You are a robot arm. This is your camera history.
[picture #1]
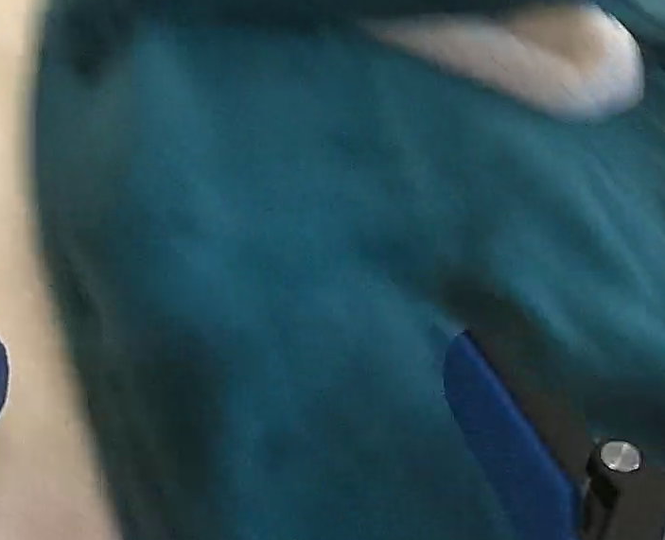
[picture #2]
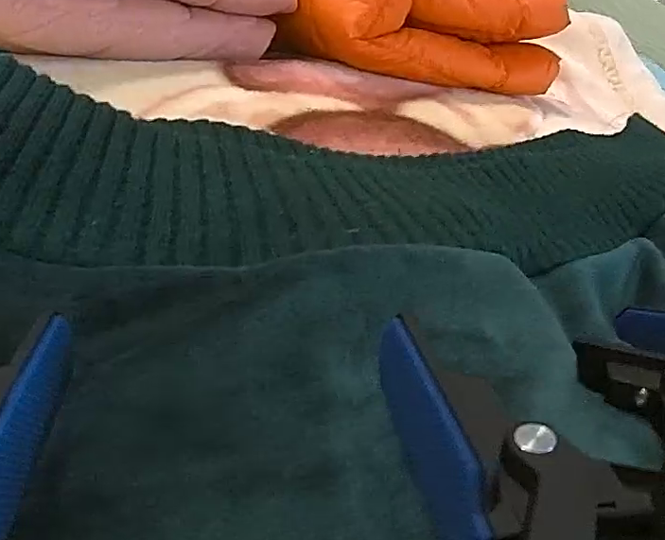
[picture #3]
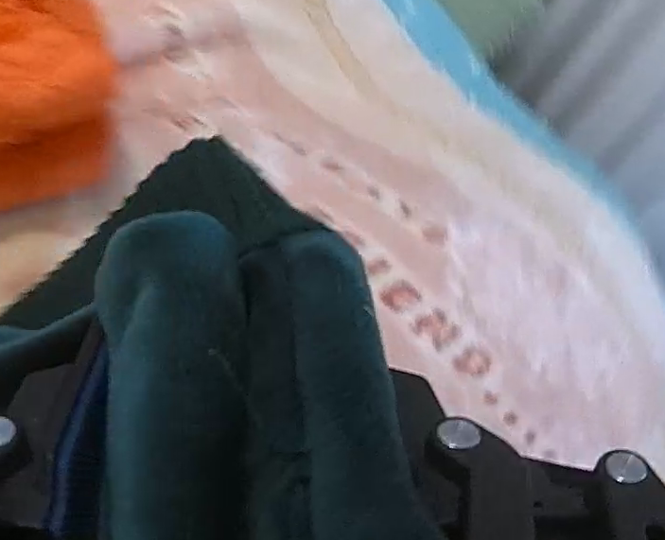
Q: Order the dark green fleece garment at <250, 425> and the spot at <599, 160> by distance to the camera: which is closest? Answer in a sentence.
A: In the comparison between the dark green fleece garment at <250, 425> and the spot at <599, 160>, the closer to the camera is the dark green fleece garment at <250, 425>.
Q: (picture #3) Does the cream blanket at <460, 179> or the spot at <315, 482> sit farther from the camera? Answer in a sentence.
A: In terms of distance to the camera, between the cream blanket at <460, 179> and the spot at <315, 482> the larger belongs to the cream blanket at <460, 179>.
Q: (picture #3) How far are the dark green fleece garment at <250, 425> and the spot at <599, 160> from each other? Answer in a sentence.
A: A straight line from the dark green fleece garment at <250, 425> to the spot at <599, 160> would be 120.5 cm long.
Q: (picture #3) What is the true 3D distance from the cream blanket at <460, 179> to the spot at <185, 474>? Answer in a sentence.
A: A string stretched from the cream blanket at <460, 179> to the spot at <185, 474> would measure 52.2 cm.
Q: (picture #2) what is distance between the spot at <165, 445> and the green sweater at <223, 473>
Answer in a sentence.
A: distance from the spot at <165, 445> to the green sweater at <223, 473> is roughly 1.4 cm
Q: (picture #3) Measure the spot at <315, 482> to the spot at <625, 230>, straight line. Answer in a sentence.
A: The distance from the spot at <315, 482> to the spot at <625, 230> is 65.0 cm.
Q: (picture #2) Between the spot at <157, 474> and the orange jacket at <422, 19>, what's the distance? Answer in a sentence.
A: The vector from the spot at <157, 474> to the orange jacket at <422, 19> has a length of 35.1 cm.
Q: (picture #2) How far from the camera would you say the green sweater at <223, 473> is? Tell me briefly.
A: The green sweater at <223, 473> sits 11.6 cm from the camera.
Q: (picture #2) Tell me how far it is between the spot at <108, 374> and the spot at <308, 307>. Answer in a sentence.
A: The distance of the spot at <108, 374> from the spot at <308, 307> is about 5.2 cm.
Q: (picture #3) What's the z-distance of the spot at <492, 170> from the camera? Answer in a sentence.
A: The camera is separated from the spot at <492, 170> by 61.3 cm.
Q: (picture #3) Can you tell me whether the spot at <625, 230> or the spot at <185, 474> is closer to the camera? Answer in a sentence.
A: Comparing the spot at <625, 230> with the spot at <185, 474>, the nearer to the camera is the spot at <185, 474>.
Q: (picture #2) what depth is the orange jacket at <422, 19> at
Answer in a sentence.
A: Looking through the camera, the orange jacket at <422, 19> is about 37.2 cm away.
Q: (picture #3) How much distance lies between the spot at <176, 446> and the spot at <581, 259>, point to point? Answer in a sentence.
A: The distance from the spot at <176, 446> to the spot at <581, 259> is 54.3 cm.
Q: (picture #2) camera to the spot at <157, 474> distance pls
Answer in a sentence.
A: The distance between the lens and the spot at <157, 474> is 11.1 cm.
